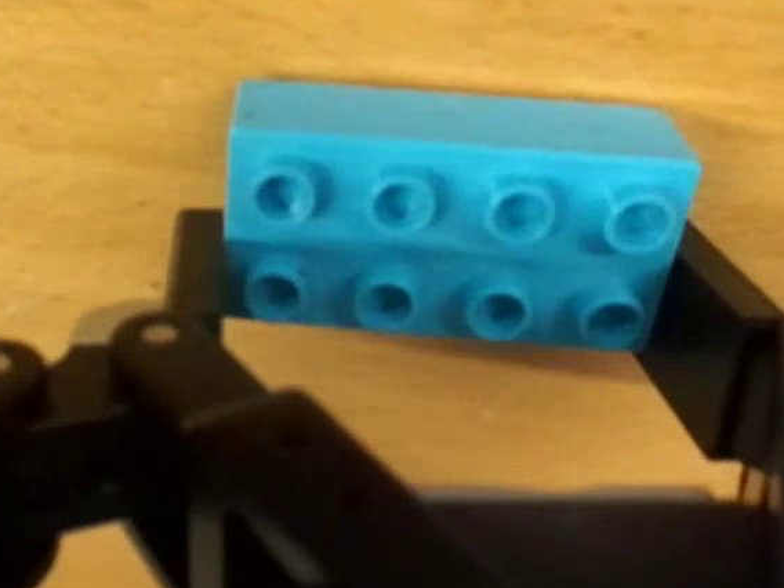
Prompt: What does the blue block measure across?
Response: 0.038m

Prompt: What's the real length of the blue block, longest dimension?
Response: 0.066m

Prompt: What's the camera depth reading for the blue block?
Response: 0.148m

